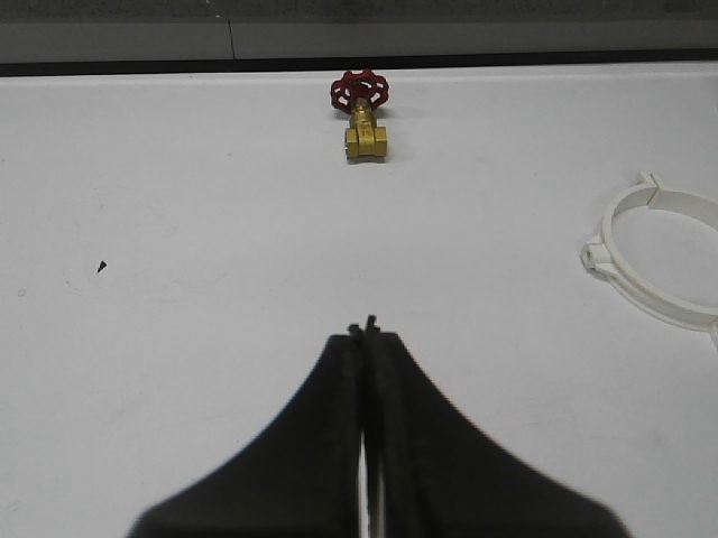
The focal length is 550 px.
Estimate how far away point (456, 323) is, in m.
0.371
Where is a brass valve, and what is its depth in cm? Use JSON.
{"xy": [360, 94], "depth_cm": 48.1}
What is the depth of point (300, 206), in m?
0.434
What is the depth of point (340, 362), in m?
0.109
